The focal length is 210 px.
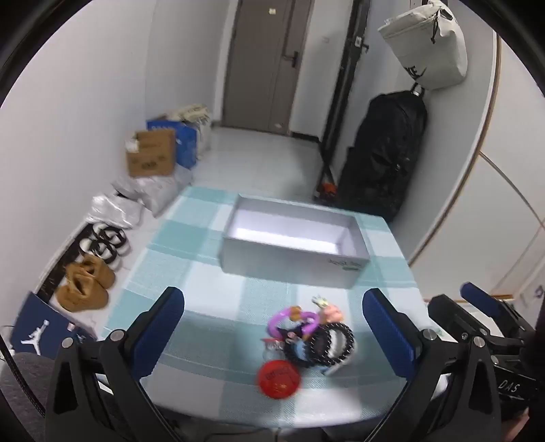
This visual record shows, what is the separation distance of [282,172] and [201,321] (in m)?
1.437

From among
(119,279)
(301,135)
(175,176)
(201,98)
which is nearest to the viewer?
(119,279)

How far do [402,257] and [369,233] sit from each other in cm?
8.4

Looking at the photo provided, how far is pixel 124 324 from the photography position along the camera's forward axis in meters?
0.179

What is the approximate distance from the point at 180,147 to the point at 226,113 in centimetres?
145.4

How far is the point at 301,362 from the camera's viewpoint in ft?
0.595

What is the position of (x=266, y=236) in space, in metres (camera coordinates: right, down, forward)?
(-0.009, 0.007, 0.334)

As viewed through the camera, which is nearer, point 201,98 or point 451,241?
point 451,241

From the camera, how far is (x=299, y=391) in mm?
164

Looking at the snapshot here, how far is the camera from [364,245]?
10.31 inches

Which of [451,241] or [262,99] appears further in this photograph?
[262,99]

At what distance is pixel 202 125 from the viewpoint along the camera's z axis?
1305 millimetres

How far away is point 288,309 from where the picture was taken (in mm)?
232

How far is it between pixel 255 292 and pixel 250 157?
160.1 centimetres

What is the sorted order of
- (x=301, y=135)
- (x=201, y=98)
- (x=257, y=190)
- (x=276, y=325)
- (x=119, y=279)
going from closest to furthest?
(x=276, y=325) → (x=119, y=279) → (x=257, y=190) → (x=201, y=98) → (x=301, y=135)

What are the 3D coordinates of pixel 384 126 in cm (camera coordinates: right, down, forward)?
(29.8, -27.9, 44.8)

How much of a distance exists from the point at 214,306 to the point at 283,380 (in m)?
0.115

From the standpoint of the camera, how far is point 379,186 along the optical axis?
1.716ft

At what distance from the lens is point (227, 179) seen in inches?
52.25

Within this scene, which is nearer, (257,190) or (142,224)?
(142,224)

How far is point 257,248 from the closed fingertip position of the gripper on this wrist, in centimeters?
10.9

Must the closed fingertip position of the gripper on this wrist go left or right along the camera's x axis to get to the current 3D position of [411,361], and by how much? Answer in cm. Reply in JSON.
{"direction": "right", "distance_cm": 5.1}

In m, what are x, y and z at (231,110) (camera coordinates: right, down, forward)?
(-0.491, -1.484, 2.214)

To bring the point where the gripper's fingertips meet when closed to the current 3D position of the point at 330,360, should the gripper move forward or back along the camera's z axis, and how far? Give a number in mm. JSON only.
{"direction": "forward", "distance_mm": 40}

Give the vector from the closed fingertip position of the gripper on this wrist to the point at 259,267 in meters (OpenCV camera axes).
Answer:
(-0.015, 0.009, 0.127)

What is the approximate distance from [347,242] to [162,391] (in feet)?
1.042

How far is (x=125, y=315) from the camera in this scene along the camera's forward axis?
0.614 feet
